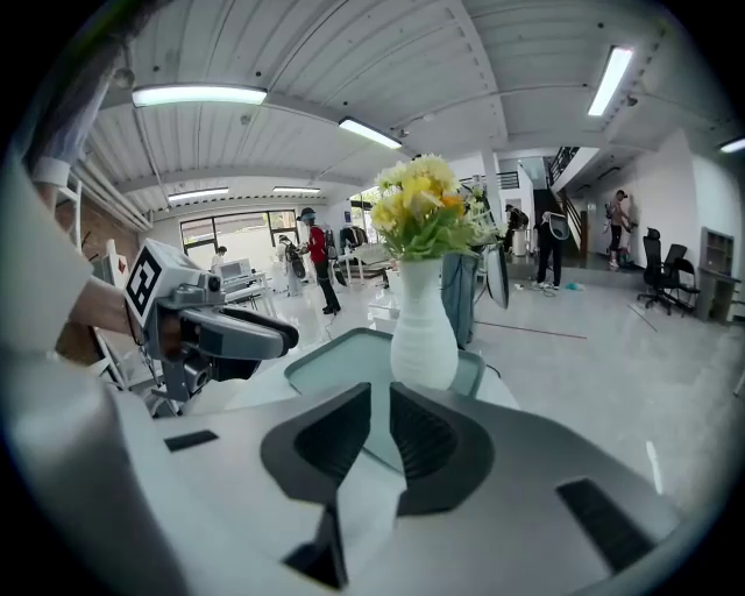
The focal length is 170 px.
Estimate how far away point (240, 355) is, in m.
0.127
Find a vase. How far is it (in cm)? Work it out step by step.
Position in the image: (424, 331)
Endpoints: (396, 324), (449, 324)
Size in the image = 449 - 396 = 53 px
Real size ≈ 7.2 cm
Distance from the camera = focal length · real size / size in the image = 170 · 7.2 / 53 = 23.1 cm
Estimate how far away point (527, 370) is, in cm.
97.3
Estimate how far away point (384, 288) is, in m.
3.452
